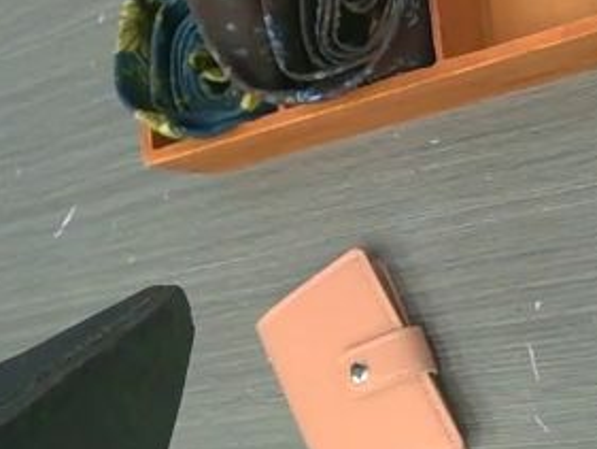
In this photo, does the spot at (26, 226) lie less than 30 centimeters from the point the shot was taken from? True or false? False
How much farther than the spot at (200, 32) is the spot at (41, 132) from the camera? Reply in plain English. 18.6 centimeters more distance.
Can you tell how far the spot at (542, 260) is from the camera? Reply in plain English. 38.8 centimeters, roughly.
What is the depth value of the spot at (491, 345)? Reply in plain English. The depth is 40.1 centimeters.
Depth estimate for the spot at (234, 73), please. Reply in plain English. About 40.5 centimeters.
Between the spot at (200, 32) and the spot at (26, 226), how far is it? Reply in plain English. My estimate is 24.1 centimeters.
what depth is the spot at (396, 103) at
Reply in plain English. Estimated at 40.3 centimeters.
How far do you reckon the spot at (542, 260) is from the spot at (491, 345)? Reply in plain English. Roughly 4.5 centimeters in a straight line.
